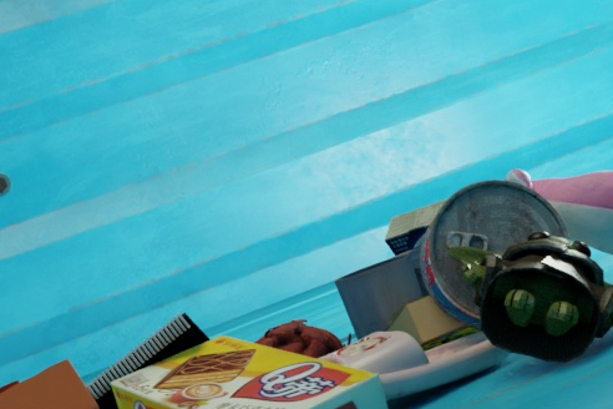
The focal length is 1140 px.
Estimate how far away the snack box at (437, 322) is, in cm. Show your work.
Edges: (389, 327), (475, 330)
Real span ≈ 8.3 cm
Span in pixels = √((475 - 389)² + (330 - 327)²) = 86 px
Depth = focal length · real span / span in pixels = 1140 · 8.3 / 86 = 110.0 cm
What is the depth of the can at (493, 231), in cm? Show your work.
Edges: (536, 192), (435, 300)
Real span ≈ 13.3 cm
Span in pixels = √((536 - 435)² + (300 - 192)²) = 148 px
Depth = focal length · real span / span in pixels = 1140 · 13.3 / 148 = 102.4 cm
